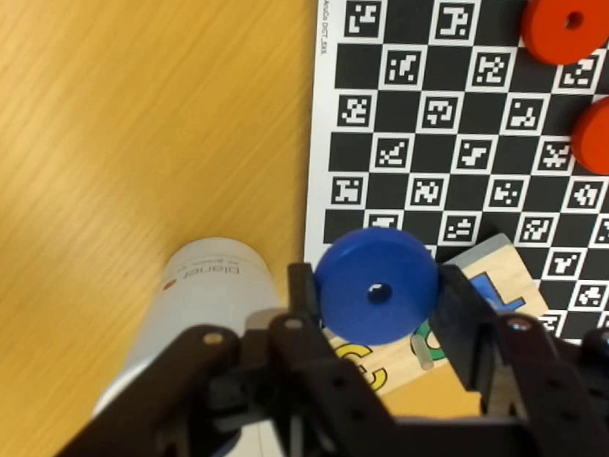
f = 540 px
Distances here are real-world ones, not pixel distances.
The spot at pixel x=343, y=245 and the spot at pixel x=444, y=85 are 12.2 centimeters apart.
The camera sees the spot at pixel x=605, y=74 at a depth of 25.0 centimeters.
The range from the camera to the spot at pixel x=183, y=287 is 22.6 centimeters.
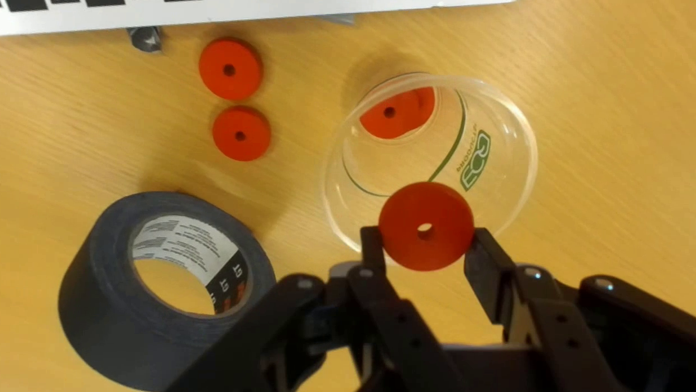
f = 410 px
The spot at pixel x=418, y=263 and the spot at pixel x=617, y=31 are 20.5 centimeters apart.
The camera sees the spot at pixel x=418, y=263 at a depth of 17.1 centimeters.
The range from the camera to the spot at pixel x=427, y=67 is 25.8 centimeters.
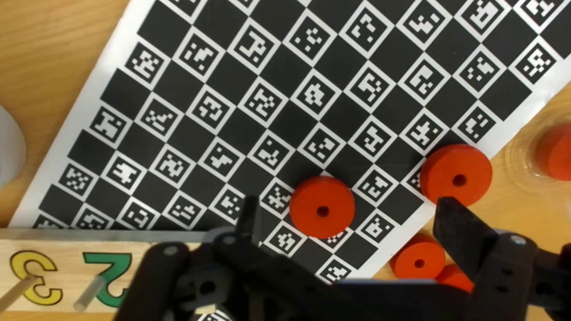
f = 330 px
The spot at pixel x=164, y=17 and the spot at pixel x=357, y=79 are 10.1 centimeters apart.
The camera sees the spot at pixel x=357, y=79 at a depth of 17.0 centimeters.
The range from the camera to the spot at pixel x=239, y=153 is 18.3 centimeters.
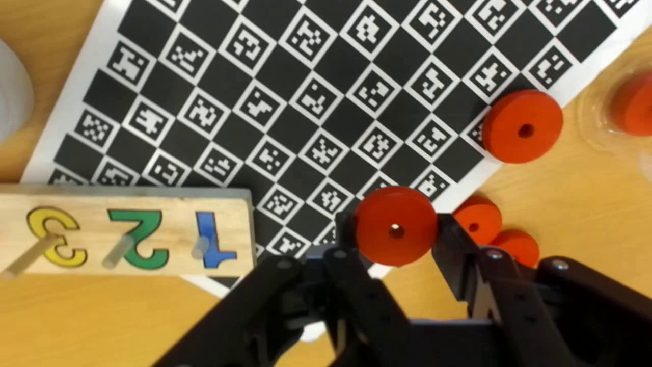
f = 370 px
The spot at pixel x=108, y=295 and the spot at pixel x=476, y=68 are 26.5 centimeters apart.
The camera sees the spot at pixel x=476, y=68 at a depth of 17.8 centimeters.
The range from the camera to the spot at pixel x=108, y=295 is 25.2 centimeters.
